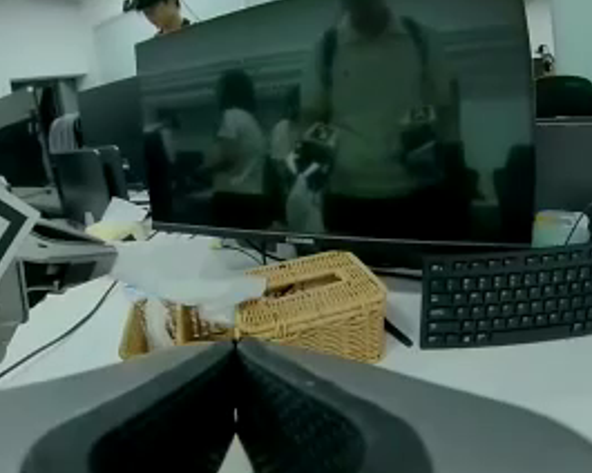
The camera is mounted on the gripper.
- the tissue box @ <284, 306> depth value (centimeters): 38.7
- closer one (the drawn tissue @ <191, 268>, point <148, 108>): drawn tissue @ <191, 268>
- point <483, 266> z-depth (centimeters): 38.5
